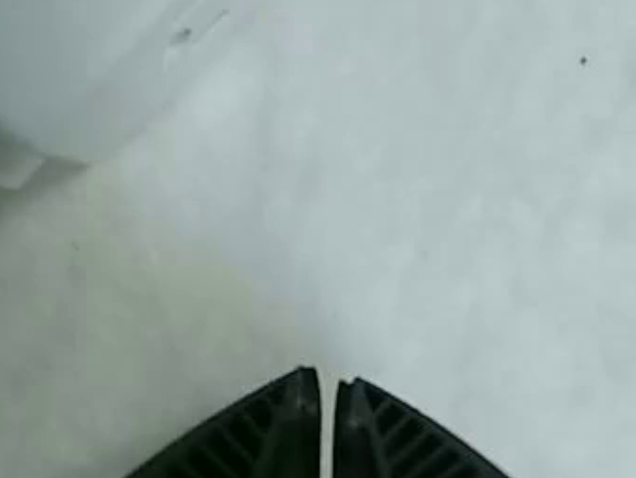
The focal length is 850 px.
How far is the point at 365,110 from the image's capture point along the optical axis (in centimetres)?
17.0

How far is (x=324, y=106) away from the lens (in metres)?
0.170

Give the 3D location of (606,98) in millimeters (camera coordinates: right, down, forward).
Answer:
(59, -29, 173)

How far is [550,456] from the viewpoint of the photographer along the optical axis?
16.5 cm

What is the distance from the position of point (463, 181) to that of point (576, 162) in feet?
0.078

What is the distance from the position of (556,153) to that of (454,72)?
26mm

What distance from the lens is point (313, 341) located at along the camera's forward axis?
164 millimetres

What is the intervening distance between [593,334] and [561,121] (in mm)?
44

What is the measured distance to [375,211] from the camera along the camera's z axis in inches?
6.61

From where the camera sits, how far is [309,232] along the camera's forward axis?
167 mm

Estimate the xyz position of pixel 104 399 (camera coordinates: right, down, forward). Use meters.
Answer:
(-0.040, 0.030, 0.160)

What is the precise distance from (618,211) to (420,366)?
0.052m

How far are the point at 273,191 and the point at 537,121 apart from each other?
0.055m

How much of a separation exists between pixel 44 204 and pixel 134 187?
0.055ft

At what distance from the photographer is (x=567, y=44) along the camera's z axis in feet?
0.572

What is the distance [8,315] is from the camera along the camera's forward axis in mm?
161

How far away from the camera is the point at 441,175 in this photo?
0.556 feet

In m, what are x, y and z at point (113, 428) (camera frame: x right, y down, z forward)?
(-0.038, 0.035, 0.159)
